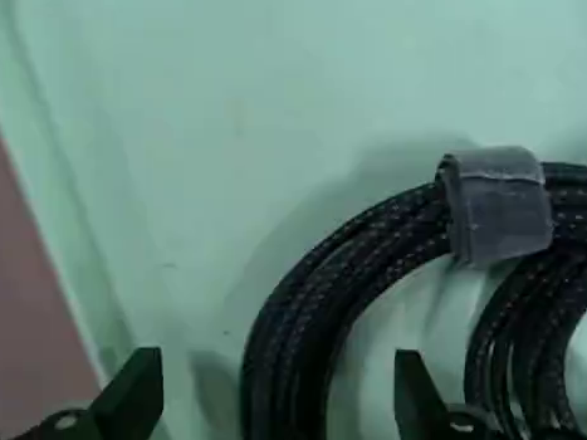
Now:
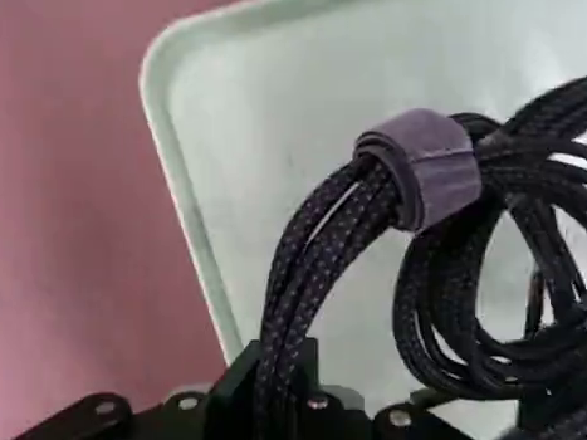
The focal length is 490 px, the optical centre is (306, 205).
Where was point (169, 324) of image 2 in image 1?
[36, 380]
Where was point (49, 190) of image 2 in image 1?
out of view
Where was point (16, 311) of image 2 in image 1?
out of view
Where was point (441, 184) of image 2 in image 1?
moved
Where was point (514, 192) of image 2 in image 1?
moved
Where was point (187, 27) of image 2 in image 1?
out of view
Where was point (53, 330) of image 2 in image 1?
out of view
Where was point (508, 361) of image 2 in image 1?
moved
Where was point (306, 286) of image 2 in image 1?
moved
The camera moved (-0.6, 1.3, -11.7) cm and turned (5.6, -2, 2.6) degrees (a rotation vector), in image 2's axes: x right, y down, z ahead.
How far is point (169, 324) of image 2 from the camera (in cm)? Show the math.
In image 1: (36, 380)
Lens distortion: small
With the camera's turn undone = (36, 380) rotated by (-5.6, 2, -2.6) degrees = (57, 444)
Shift in y = 444 - 324 = 120 px
Pixels from centre = 444 - 205 = 239 px
Depth = (focal length × move down - pixels from centre × move ahead) / shift = (490 × 1.3 - 239 × (-11.7)) / 120 = (637 - (-2796.3)) / 120 = 3433.3 / 120 = 28.6 cm
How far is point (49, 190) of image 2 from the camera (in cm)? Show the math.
In image 1: out of view, so can't triangulate
Depth ≈ 26.9 cm
